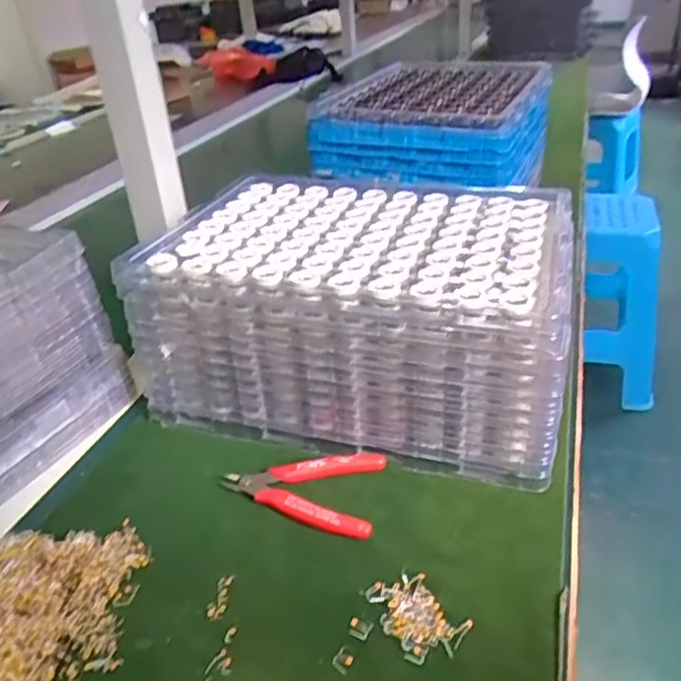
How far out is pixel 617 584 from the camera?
4.291ft

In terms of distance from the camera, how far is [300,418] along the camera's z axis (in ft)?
1.72

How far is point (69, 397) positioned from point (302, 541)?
9.57 inches

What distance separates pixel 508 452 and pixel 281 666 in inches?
8.57

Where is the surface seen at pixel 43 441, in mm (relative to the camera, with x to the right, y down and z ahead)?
(-244, 83, 524)

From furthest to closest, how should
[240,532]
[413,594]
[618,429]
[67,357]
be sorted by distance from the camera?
[618,429] > [67,357] > [240,532] > [413,594]

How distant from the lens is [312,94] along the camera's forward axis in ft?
6.63

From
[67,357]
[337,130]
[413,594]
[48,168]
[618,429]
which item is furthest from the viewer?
[618,429]

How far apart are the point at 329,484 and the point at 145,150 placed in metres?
0.36

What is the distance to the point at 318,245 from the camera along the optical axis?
544mm

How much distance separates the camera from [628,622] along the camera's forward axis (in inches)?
49.29

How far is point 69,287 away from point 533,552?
41.2 cm

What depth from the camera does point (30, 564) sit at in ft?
1.32

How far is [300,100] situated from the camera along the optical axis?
2069 millimetres

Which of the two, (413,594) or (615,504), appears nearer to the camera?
(413,594)

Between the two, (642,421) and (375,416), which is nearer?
(375,416)

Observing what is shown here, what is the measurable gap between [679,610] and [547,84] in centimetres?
104.1

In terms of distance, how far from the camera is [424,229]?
21.99 inches

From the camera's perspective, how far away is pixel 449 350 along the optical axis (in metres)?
0.45

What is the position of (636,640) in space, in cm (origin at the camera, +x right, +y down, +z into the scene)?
(57.1, 57.8, 123.0)

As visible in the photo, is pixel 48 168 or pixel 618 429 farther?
pixel 618 429

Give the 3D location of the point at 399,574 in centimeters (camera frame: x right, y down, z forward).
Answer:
(3.9, 15.6, 42.5)

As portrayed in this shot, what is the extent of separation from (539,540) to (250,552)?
205 mm
